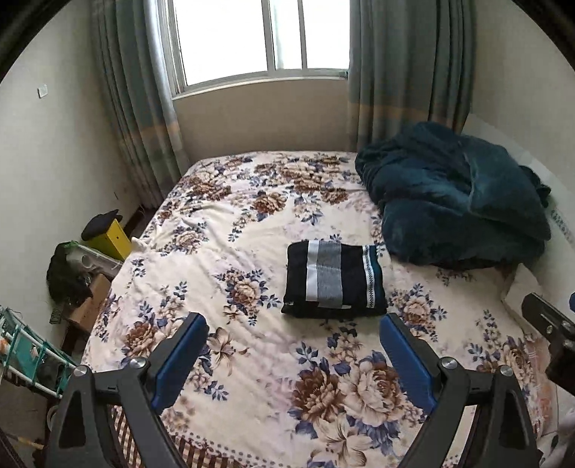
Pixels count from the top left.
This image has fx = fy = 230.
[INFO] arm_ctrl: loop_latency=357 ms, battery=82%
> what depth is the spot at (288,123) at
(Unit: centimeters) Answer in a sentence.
The camera is 143.5 cm from the spot at (288,123).
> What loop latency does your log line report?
357 ms
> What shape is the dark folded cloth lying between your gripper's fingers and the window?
Roughly rectangular
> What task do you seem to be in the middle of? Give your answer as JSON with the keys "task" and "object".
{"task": "handling or folding cloth on a bed", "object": "dark folded cloth with pale stripes"}
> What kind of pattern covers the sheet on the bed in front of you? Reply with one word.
Floral
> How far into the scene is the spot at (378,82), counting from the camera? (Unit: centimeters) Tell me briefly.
Around 108.2 cm.
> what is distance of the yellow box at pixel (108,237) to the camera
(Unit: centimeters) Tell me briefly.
Estimated at 117.6 cm.
